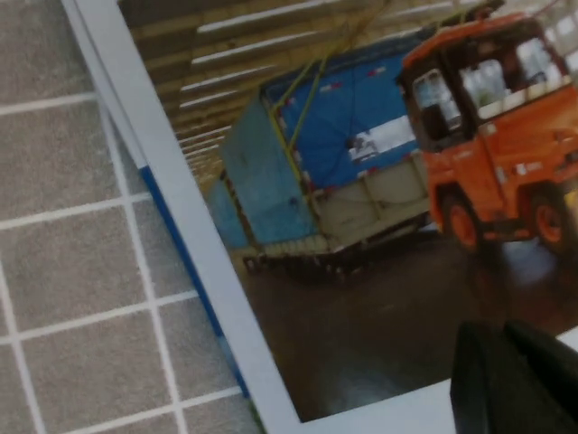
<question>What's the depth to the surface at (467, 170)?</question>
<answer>19.1cm</answer>
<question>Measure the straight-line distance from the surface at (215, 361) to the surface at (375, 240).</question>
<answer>8.0cm</answer>
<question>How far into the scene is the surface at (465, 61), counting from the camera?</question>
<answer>19.1cm</answer>
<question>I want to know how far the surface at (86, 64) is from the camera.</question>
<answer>21.5cm</answer>
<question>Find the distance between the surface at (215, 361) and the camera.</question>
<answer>21.7cm</answer>
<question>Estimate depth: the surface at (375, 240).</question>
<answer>19.4cm</answer>
